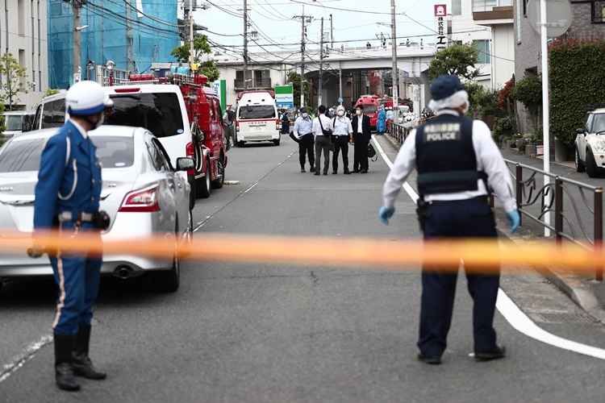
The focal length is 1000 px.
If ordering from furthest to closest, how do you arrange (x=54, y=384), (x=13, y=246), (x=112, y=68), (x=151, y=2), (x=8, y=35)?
(x=151, y=2)
(x=8, y=35)
(x=112, y=68)
(x=13, y=246)
(x=54, y=384)

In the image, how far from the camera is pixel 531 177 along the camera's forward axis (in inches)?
492

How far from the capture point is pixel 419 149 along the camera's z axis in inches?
256

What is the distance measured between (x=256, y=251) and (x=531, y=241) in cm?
340

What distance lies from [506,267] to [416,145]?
464 centimetres

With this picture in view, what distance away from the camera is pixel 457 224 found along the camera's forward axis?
6.41 m

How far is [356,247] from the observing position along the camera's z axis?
13.0 m

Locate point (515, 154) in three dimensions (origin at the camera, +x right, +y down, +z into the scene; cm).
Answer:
(699, -155, 3303)

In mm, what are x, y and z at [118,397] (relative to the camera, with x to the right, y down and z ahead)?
(-1069, 1144, 5855)

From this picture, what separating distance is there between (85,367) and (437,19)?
62231mm

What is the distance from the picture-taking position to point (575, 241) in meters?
10.1

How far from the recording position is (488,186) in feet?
21.5

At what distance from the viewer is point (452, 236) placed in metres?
6.43

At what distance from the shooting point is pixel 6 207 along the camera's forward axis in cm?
822

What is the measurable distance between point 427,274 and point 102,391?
2.19 m

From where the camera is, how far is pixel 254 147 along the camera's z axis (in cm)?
4612

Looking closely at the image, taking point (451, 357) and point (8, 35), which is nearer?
point (451, 357)

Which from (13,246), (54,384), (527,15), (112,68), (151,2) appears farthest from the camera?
(151,2)

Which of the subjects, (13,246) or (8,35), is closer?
(13,246)

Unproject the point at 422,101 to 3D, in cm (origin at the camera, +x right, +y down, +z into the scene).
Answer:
(944, -785, 7919)

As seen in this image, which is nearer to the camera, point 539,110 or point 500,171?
point 500,171

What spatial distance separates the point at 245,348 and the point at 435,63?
46.7m

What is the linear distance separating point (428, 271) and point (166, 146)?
35.2 feet
